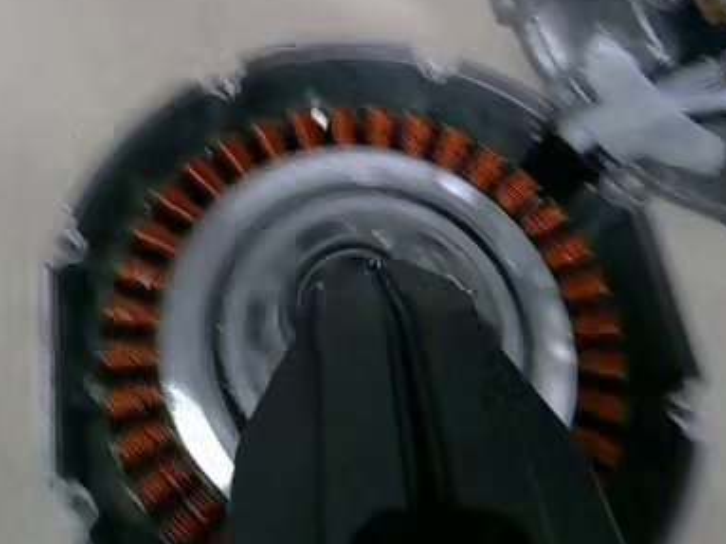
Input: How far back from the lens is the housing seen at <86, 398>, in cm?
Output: About 9.6 centimeters.
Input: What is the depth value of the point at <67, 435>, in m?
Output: That's 0.094 meters.
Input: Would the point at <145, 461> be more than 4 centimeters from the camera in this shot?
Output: Yes.
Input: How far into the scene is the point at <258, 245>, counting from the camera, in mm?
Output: Looks like 109 millimeters.
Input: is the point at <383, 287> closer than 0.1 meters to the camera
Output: Yes.
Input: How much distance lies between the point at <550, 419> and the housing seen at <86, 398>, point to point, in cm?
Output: Best guess: 5.9 centimeters.
